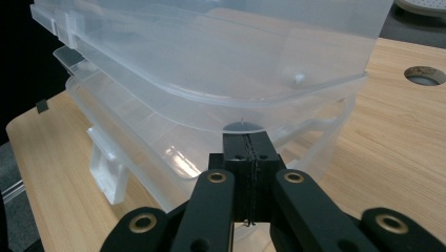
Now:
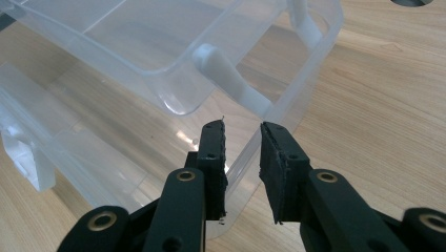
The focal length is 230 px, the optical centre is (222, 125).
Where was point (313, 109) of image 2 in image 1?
[338, 162]
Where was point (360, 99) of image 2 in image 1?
[380, 157]
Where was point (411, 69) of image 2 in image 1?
[427, 137]
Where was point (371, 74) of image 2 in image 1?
[390, 137]
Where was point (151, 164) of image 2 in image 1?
hidden
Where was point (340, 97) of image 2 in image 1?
[362, 154]
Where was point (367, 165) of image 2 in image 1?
hidden
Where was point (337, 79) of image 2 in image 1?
[359, 139]
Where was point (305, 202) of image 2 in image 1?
on the gripper
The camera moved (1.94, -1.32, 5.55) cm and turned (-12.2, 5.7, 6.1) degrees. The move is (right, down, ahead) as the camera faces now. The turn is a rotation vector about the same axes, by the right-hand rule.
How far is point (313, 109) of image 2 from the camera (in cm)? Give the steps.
In image 1: (338, 162)
Lens distortion: small
With the camera's turn undone = (338, 162) rotated by (12.2, -5.7, -6.1) degrees = (311, 102)
Parallax in y = 102 - 109 = -7 px, too small to triangulate
Depth by eye: about 22.8 cm
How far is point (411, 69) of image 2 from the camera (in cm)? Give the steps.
In image 1: (427, 137)
Lens distortion: small
With the camera's turn undone = (427, 137) rotated by (12.2, -5.7, -6.1) degrees = (390, 69)
Parallax in x = 390 - 411 = -21 px
Pixels from centre = 390 - 222 = 168 px
Depth = (focal length * move right - pixels from centre * move ahead) / parallax = (230 * 1.94 - 168 * 5.55) / (-21) = (446.2 - 932.4) / (-21) = -486.2 / (-21) = 23.2 cm
